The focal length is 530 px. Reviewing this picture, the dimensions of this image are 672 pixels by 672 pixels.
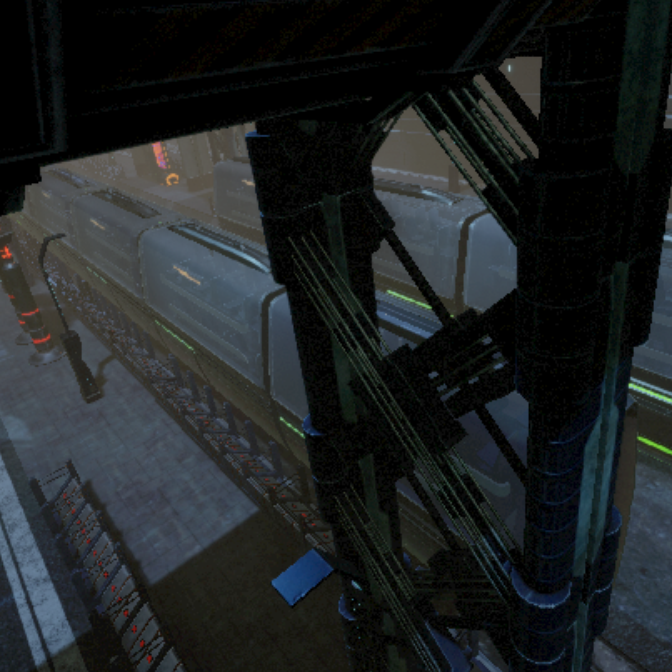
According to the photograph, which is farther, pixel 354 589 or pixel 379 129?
pixel 354 589

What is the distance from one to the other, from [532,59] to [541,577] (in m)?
32.3

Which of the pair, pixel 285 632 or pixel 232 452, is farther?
pixel 232 452

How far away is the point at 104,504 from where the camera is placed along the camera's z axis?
48.5 feet

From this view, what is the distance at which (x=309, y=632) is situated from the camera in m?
11.0

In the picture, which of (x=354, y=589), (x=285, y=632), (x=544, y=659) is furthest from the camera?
(x=285, y=632)

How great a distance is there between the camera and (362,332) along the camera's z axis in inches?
173

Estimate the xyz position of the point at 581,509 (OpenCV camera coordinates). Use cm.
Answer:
(165, 114, 358)

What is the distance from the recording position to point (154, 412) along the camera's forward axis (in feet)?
58.7

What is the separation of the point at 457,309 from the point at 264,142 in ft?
45.7

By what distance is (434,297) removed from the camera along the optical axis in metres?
4.69

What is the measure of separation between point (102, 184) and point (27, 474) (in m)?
42.5

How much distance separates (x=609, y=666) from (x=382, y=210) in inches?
387

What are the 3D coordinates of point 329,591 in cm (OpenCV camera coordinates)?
(-9, 521, 1168)

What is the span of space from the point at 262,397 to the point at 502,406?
22.7ft

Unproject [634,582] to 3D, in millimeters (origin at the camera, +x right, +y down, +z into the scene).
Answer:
(6583, 5351, 11847)

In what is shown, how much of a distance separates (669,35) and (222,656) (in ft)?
39.1

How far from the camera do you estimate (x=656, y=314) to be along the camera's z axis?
12.2 m

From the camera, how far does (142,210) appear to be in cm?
2018

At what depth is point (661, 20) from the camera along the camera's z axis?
7.36ft

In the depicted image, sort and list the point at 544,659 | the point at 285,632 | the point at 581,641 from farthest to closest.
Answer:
the point at 285,632, the point at 581,641, the point at 544,659

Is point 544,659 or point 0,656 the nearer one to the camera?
point 544,659

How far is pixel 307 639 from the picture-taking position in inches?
429
